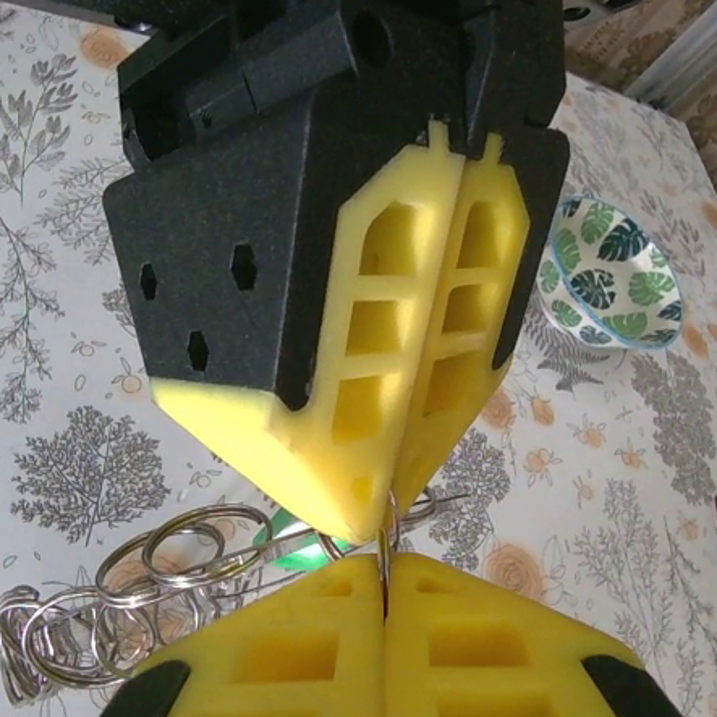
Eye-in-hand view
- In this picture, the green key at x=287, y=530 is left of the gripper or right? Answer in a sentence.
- With the gripper as reference, the green key at x=287, y=530 sits to the left.
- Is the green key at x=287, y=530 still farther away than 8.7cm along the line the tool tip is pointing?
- yes
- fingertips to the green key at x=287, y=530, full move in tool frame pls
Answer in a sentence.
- In the end effector's own frame, reaching the green key at x=287, y=530 takes a move of 4.0cm to the left, 12.7cm down and 15.7cm forward.
